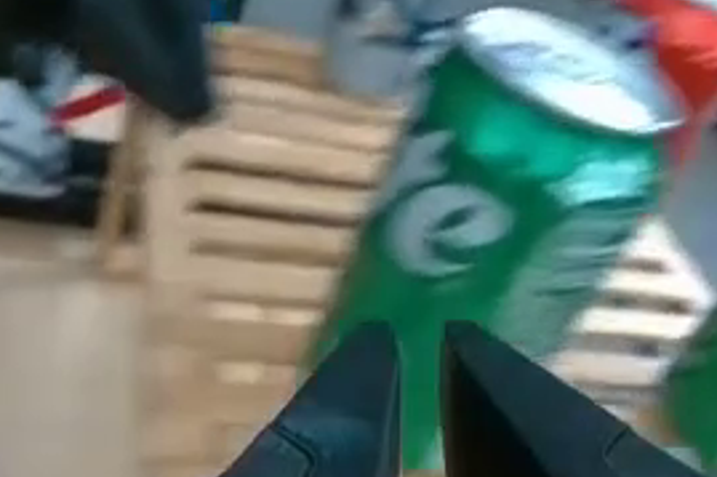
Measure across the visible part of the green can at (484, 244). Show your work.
Physical size ≈ 5.8 cm
Edges: (378, 195), (594, 294)
Size in the image = √((594 − 378)² + (294 − 195)²) = 238 px
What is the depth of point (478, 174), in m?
0.196
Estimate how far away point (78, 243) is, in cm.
53.2
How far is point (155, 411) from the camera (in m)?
0.242
